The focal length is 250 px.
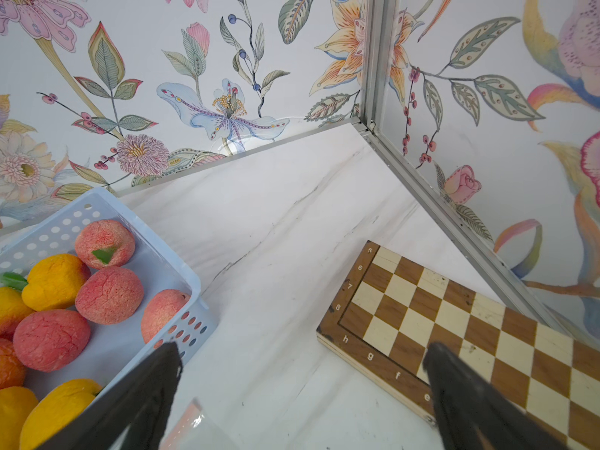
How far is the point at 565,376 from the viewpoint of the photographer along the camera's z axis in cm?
21.3

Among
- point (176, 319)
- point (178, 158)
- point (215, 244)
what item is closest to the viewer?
point (176, 319)

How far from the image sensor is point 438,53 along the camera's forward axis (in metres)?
0.351

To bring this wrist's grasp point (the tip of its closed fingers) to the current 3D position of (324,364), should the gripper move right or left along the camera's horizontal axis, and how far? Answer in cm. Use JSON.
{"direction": "right", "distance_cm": 2.5}

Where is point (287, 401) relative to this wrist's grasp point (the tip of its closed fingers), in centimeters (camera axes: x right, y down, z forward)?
(-1.3, 11.2, 15.3)

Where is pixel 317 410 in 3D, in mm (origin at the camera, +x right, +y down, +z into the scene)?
(16, 164, 244)

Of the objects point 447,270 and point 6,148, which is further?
point 6,148

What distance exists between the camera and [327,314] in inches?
10.40

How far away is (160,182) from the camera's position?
490mm

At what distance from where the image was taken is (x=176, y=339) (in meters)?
0.246

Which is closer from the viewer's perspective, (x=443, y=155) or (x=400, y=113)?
(x=443, y=155)

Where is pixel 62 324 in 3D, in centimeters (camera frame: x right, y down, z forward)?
(-25.2, 9.9, 27.0)

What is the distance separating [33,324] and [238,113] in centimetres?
40.4

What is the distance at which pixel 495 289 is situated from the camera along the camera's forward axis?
0.307 metres

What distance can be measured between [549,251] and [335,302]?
0.254 metres

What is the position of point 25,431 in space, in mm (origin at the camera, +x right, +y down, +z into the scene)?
(-224, 157, 211)

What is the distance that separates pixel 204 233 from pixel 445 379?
358mm

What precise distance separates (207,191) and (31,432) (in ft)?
1.037

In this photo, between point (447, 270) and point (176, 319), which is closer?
point (176, 319)

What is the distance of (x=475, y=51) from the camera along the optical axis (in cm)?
30.1

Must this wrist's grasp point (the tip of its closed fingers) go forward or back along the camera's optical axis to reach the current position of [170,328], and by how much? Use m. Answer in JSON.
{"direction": "forward", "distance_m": 0.130}

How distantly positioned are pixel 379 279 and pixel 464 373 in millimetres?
207

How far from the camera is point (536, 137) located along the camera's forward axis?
0.269 meters

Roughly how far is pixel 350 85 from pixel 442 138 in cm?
22.0

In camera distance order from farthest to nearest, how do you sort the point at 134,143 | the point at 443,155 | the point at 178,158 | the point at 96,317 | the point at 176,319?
the point at 178,158
the point at 134,143
the point at 443,155
the point at 96,317
the point at 176,319

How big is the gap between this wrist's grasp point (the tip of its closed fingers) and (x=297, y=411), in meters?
0.189

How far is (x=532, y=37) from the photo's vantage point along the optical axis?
244 millimetres
